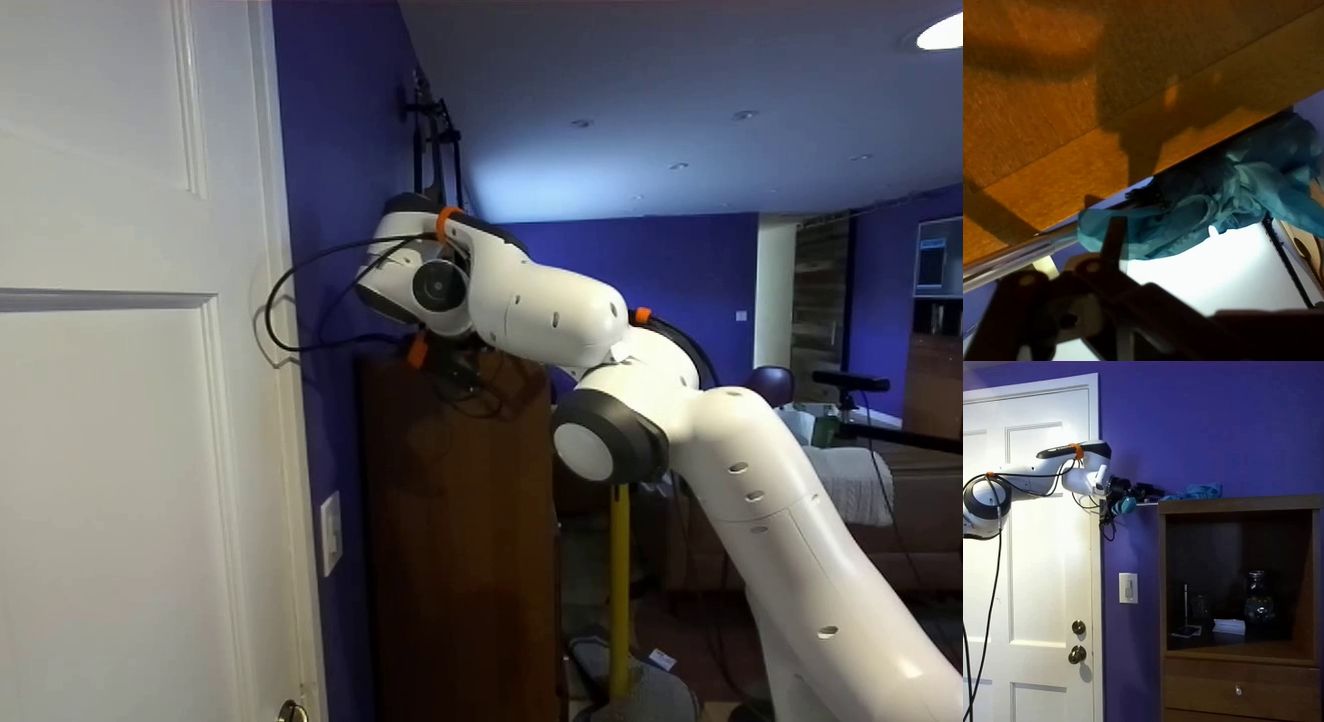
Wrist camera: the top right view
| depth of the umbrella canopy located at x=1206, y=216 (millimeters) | 198 |
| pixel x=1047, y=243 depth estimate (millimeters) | 189 |
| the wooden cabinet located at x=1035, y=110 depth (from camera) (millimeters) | 180 |
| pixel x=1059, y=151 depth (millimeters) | 180 |
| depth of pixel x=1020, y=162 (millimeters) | 184 |
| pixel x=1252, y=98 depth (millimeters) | 163 |
